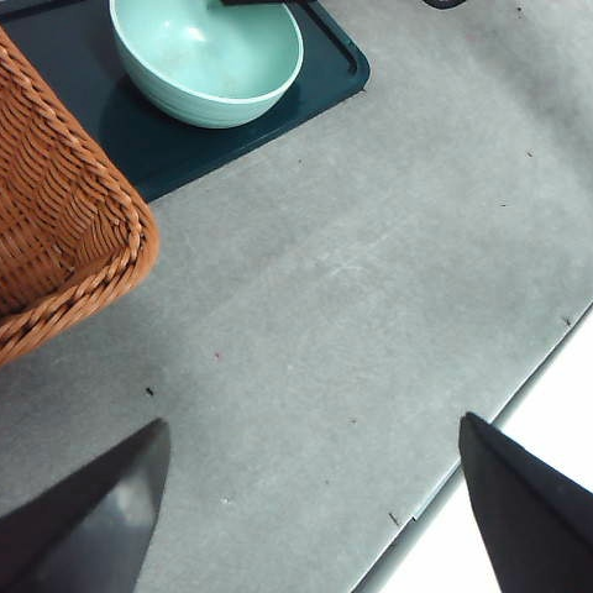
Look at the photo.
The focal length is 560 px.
### Someone wants to drag the wicker basket seen at column 67, row 237 to the bowl seen at column 213, row 62. Do they drag it right or left in the picture?
right

### In which vertical direction within the image would the gripper move away from the bowl seen at column 213, row 62?
down

### Starting from the bowl seen at column 213, row 62, which way in the image do you go to reach the wicker basket seen at column 67, row 237: up or down?
down

### Will moving the gripper forward by 9 cm overshoot the wicker basket seen at column 67, row 237 at the fingertips? Reply YES or NO.
NO

